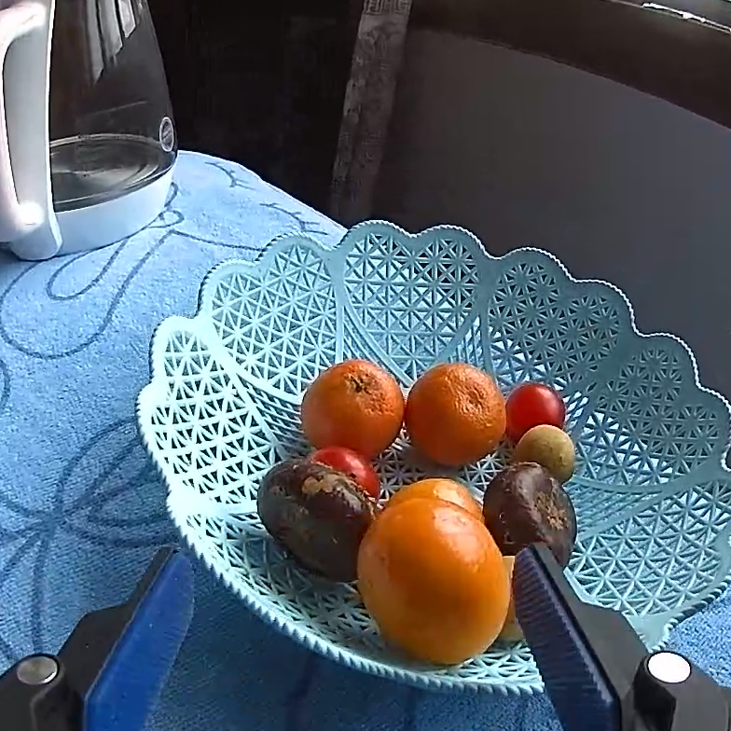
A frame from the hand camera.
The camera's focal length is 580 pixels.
Counting pixel columns from the left edge, does the large orange at (434, 578) sit in a lower-numbered column than the small tan fruit at (545, 450)? Return JSON.

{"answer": "yes"}

If a grayscale depth render shows close things white and distant things black, which would be whiter, the large orange at (434, 578) or the small tan fruit at (545, 450)? Return JSON.

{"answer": "the large orange"}

Sweeping the gripper from the image's right edge toward its left edge, which object does it meet first, the small tan fruit at (545, 450) or the large orange at (434, 578)? Return JSON.

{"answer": "the small tan fruit"}

